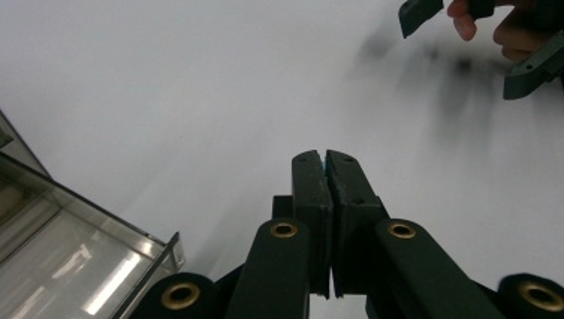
Query: 200 millimetres: is the surface at <160, 222> farther than that from the camera?
Result: no
Query: The surface at <108, 171> — depth?
Result: 178 millimetres
Query: Not the pixel distance, the real one: how far is the surface at <108, 171> from the surface at <403, 220>?
Result: 161 millimetres
Query: In terms of depth, which comes first from the camera: the surface at <403, 220> or the surface at <136, 5>?
Result: the surface at <403, 220>
Query: How far is the surface at <195, 187> to the surface at <160, 222>?
Result: 25 millimetres
